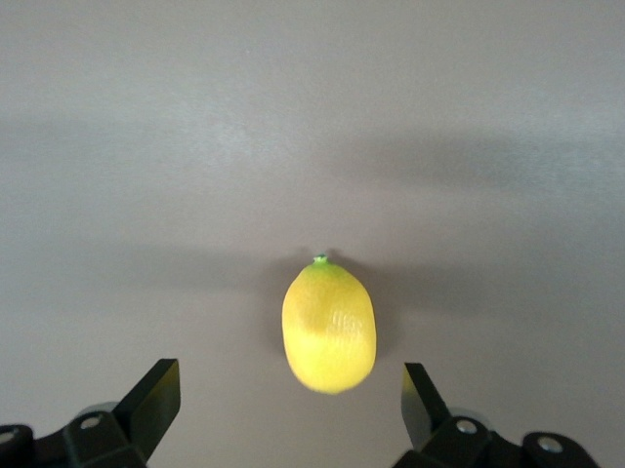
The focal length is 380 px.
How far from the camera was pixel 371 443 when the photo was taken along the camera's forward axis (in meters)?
0.310

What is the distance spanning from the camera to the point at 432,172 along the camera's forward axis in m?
0.256

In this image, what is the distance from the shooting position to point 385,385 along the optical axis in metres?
0.296

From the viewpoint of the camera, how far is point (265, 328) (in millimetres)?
293

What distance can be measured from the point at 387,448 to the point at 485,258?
17.6 cm

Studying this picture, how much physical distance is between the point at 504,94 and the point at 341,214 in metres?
0.130

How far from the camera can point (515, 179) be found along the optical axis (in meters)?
0.253

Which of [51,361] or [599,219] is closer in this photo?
[599,219]

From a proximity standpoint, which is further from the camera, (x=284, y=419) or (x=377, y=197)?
(x=284, y=419)

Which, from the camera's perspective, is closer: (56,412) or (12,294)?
(12,294)

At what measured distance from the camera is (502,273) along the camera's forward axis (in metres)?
0.268

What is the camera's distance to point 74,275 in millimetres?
295

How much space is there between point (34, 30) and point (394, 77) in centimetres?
24.3

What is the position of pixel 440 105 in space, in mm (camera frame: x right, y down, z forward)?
(82, -86, 245)

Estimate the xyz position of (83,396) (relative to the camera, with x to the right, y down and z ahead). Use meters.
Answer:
(-0.199, 0.136, 0.321)

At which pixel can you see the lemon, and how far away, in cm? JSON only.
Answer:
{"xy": [330, 325], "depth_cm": 23.0}

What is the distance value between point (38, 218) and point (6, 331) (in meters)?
0.107

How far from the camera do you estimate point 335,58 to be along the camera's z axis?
0.799 feet
